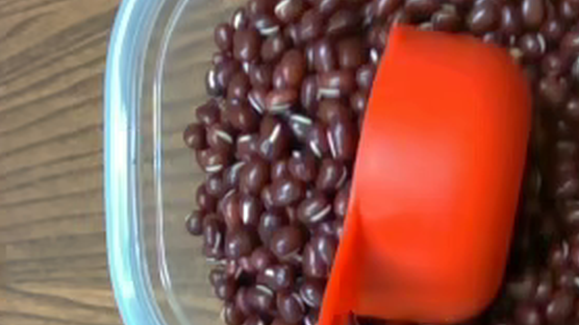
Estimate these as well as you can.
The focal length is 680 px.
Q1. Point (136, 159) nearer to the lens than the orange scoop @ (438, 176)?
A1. No

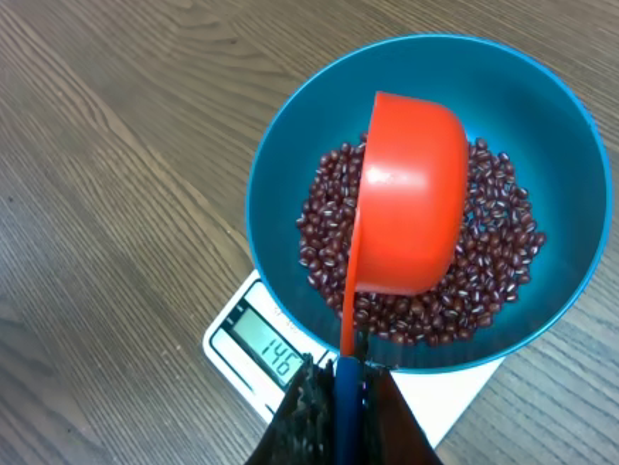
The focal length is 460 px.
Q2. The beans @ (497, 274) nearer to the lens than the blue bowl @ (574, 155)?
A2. No

